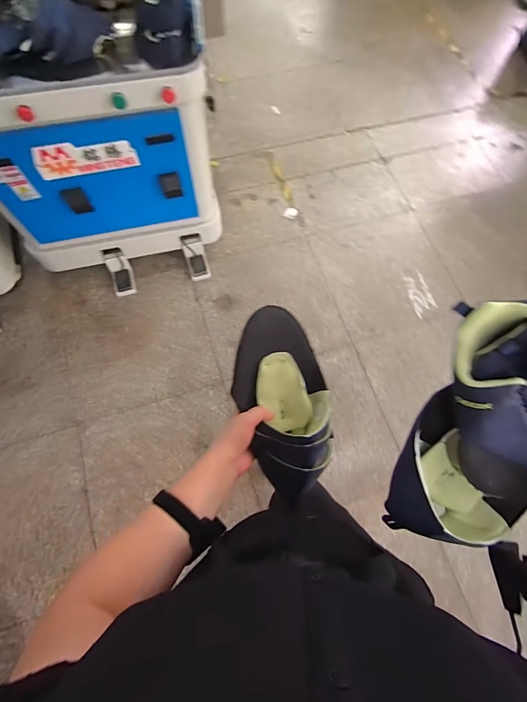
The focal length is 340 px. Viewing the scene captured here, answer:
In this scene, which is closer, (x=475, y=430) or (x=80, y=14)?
(x=475, y=430)

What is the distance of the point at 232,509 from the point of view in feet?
4.227

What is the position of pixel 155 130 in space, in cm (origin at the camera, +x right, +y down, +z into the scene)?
(-33.3, -68.0, 106.0)

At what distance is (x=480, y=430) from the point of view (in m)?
0.345

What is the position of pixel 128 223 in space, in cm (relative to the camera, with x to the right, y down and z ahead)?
(-53.7, -51.0, 136.6)

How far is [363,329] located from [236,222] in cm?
84.0

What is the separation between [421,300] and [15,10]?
5.761 ft

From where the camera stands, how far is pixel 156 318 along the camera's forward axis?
1550 mm

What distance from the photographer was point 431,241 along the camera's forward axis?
6.018 feet

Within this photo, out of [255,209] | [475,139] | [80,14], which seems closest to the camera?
[80,14]

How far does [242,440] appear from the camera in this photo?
48.2 cm

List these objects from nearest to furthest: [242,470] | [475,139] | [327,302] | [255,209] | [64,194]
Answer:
[242,470] < [64,194] < [327,302] < [255,209] < [475,139]

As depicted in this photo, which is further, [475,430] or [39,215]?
[39,215]

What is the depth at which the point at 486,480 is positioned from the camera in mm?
369

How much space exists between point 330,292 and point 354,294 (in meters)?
0.113

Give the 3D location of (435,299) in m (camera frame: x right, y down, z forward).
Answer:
(0.833, -0.248, 1.661)

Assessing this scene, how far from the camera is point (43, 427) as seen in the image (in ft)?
4.470

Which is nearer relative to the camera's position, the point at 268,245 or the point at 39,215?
the point at 39,215

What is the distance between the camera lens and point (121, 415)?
1.408 m

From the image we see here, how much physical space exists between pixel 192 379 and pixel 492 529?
1.202 m

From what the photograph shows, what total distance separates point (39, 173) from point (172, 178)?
0.405m

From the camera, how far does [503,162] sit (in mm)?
2065

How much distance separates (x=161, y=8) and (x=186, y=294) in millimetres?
955
